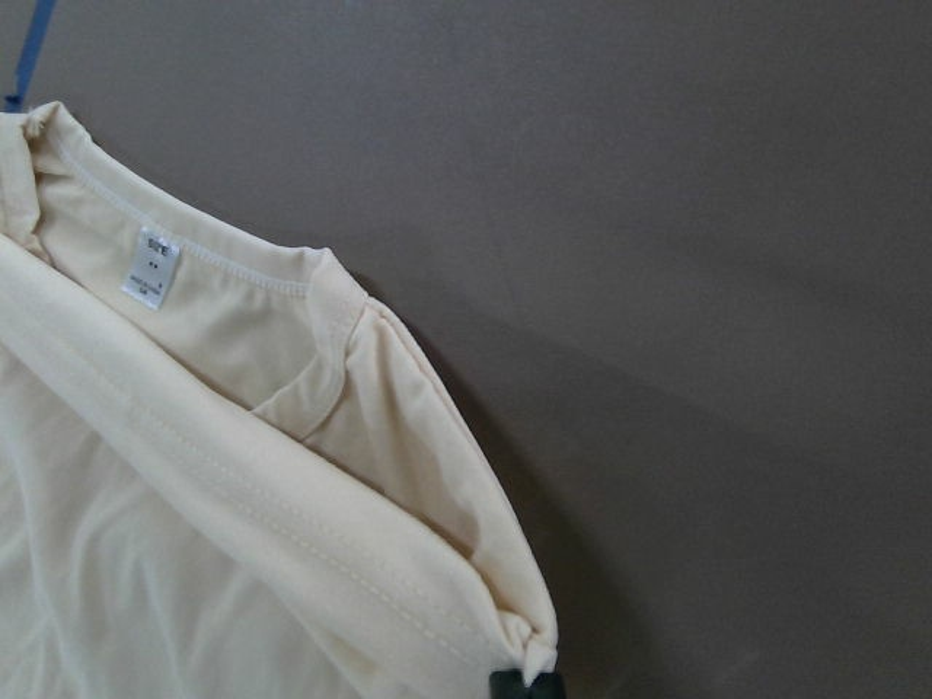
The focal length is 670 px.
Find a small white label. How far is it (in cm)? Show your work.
Pixel: (147, 283)
Edges: (141, 300), (161, 238)
Size in the image = √((161 − 141)² + (300 − 238)²) = 65 px
Physical size ≈ 2.5 cm
Depth = focal length × physical size ÷ size in the image = 670 × 2.5 ÷ 65 = 25.8 cm
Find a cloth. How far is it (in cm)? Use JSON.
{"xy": [254, 503], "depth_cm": 20.3}
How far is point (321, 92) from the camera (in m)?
0.227
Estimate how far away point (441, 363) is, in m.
0.211
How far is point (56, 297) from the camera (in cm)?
25.0
